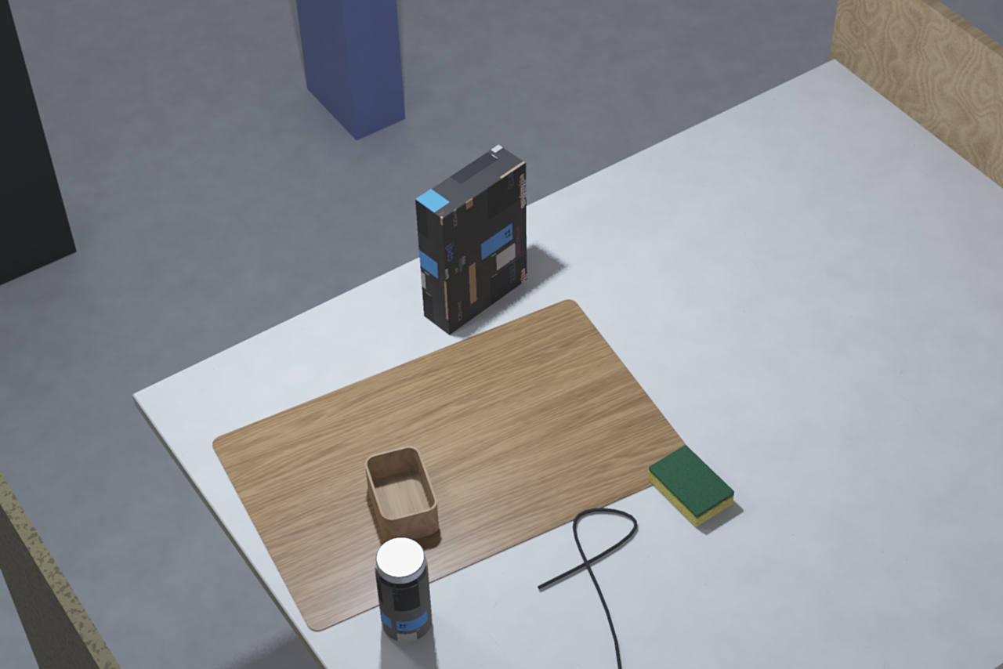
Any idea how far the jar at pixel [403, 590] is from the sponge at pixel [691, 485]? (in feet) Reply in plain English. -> Roughly 1.4 feet.
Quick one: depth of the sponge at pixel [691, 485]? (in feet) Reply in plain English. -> 7.7 feet.
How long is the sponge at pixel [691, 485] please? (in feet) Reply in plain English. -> 0.3 feet or so.
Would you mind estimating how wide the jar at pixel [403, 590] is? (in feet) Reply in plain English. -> About 0.2 feet.
